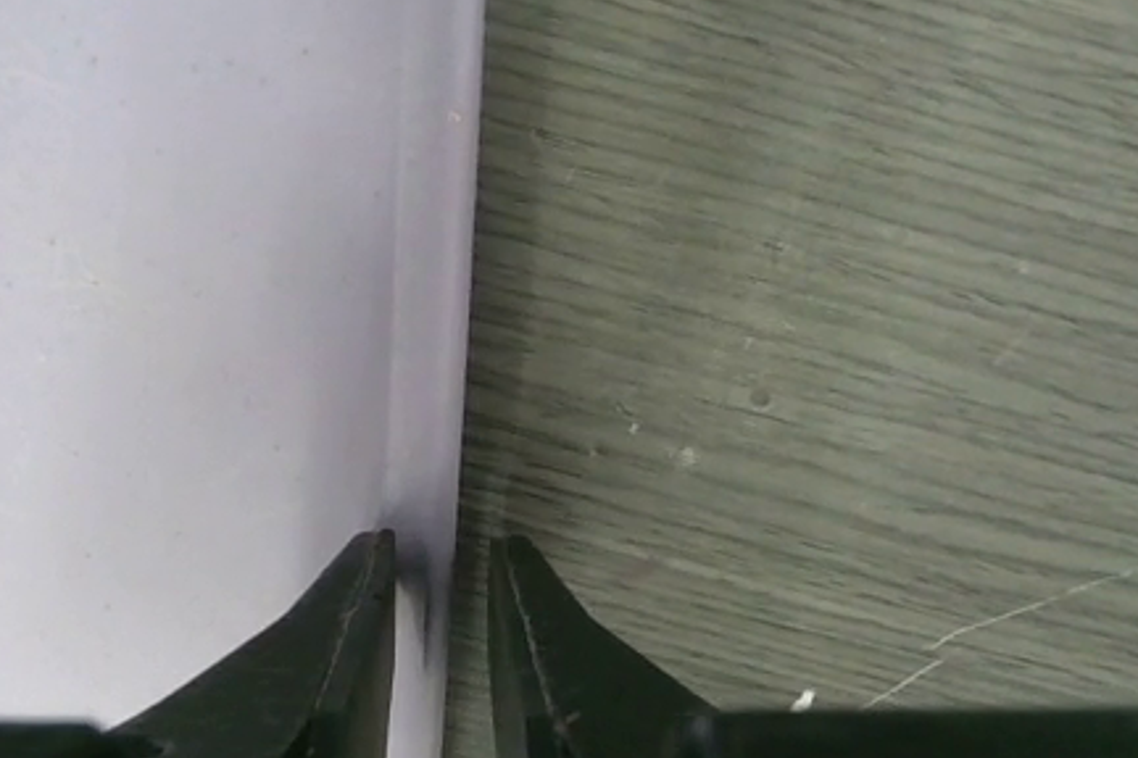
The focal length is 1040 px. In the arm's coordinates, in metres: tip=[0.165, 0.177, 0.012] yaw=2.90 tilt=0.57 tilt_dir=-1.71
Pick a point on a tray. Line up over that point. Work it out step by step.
Tray: at (19, 264)
Spot straight below the gripper: (440, 552)
Error right in the picture ~ -0.058 m
Error up in the picture ~ 0.041 m
Picture right, in the arm's axes = (cos(yaw), sin(yaw)) = (cos(2.90), sin(2.90)) = (-0.971, 0.239)
Picture up, in the arm's axes = (-sin(yaw), cos(yaw)) = (-0.239, -0.971)
Move = error right * picture right + error up * picture up = -0.058 * (-0.971, 0.239) + 0.041 * (-0.239, -0.971) = (0.047, -0.054) m
New position = tip + move = (0.165, 0.177) + (0.047, -0.054) = (0.212, 0.123) m
Length of the move = sqrt(0.047**2 + (-0.054)**2) = 0.072 m
Already lined up (within 0.02 m)? 0.072 >= 0.02, so no
